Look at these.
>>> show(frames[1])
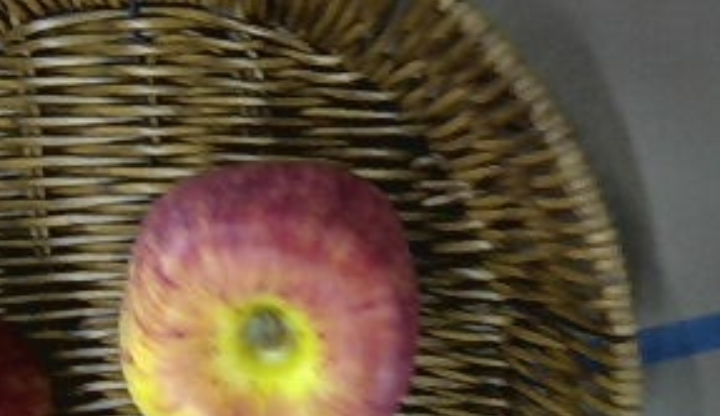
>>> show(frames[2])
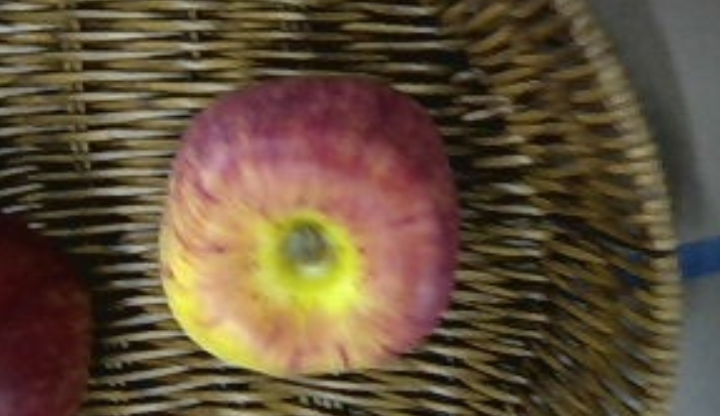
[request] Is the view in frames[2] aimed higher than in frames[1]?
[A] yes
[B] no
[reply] B
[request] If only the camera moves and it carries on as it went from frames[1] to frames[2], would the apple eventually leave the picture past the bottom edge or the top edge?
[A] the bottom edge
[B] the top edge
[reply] B
